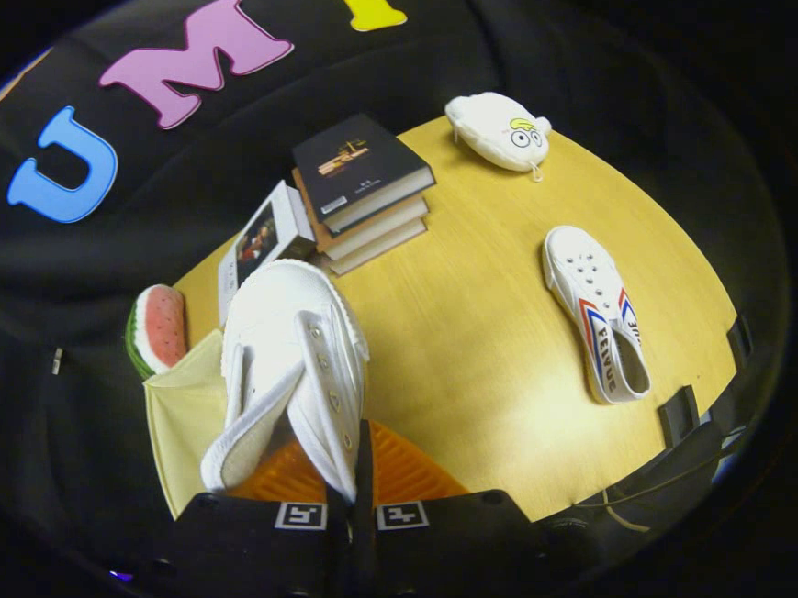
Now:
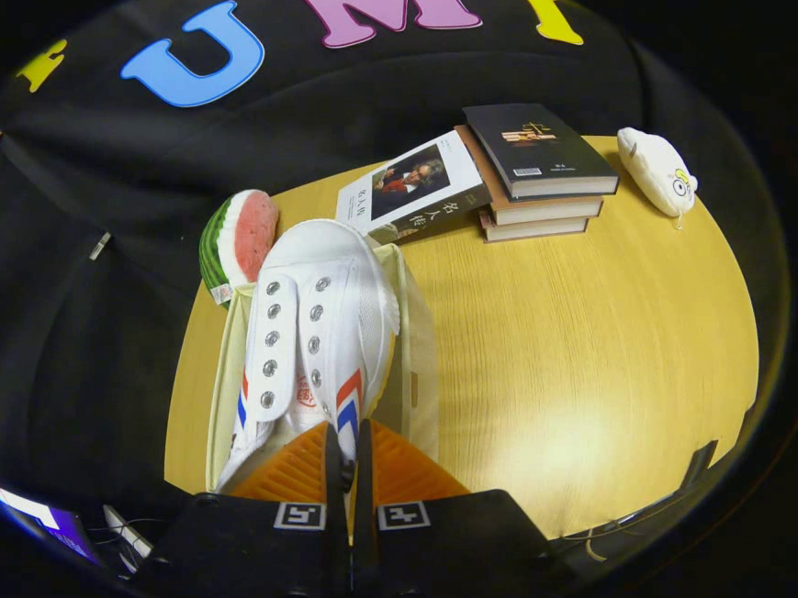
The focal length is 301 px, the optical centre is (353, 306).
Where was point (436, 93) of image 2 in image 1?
[272, 142]
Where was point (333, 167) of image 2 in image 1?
[213, 243]
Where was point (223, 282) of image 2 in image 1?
[151, 374]
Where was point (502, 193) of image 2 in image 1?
[325, 231]
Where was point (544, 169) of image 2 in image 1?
[349, 194]
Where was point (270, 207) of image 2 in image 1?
[171, 299]
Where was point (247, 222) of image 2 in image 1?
[153, 319]
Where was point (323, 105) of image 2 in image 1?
[181, 189]
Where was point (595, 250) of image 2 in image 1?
[441, 245]
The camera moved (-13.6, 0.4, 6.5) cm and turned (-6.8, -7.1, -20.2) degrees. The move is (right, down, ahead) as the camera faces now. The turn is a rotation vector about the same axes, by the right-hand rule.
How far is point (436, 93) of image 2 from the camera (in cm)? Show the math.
In image 1: (272, 142)
Lens distortion: too large to triangulate
Depth by eye ≈ 50.6 cm
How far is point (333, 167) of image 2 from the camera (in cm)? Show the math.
In image 1: (213, 243)
Lens distortion: too large to triangulate
Depth by eye ≈ 72.1 cm
